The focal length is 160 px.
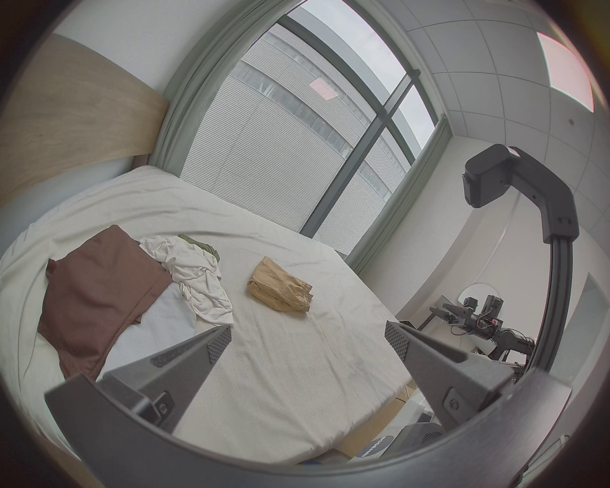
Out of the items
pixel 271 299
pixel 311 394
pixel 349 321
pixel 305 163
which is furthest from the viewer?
pixel 305 163

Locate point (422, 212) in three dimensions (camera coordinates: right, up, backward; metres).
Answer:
(1.586, 0.424, -1.890)

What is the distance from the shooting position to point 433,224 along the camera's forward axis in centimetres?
175.5

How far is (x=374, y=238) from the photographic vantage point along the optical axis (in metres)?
2.03

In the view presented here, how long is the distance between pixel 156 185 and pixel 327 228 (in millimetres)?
1593

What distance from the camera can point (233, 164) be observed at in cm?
121.1

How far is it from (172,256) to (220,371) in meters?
0.32

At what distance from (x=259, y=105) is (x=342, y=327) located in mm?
1615

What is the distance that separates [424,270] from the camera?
1728 millimetres

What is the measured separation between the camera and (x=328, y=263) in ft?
4.34

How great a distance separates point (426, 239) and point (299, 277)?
6.057 feet

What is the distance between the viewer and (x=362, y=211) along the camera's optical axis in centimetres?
193.6

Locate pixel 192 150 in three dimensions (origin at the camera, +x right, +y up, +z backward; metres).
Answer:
(-0.865, 0.725, -1.019)

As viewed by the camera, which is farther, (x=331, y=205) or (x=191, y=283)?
(x=331, y=205)

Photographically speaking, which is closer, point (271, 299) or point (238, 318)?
point (238, 318)

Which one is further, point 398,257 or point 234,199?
point 398,257

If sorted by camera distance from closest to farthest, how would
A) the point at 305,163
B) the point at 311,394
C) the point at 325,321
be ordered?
the point at 311,394 → the point at 325,321 → the point at 305,163

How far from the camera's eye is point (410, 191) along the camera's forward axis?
188.9 centimetres

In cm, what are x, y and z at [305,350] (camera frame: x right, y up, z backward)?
(0.5, -32.9, -45.7)

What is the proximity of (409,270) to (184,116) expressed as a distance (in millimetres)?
2678

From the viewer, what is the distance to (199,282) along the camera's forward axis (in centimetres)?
39.9

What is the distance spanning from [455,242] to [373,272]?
114.2 centimetres

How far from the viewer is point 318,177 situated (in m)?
1.60
